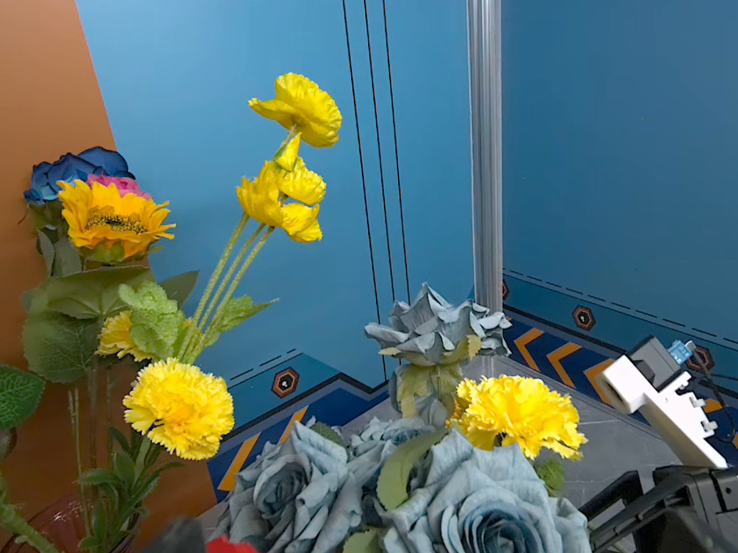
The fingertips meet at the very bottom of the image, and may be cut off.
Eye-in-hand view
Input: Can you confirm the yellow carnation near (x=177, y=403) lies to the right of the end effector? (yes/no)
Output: no
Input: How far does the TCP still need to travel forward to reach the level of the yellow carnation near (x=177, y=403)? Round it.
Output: The yellow carnation near (x=177, y=403) is 0.18 m ahead.
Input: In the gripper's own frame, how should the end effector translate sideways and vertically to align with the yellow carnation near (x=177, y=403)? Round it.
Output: You'd move 0.17 m to the left and 0.13 m down.
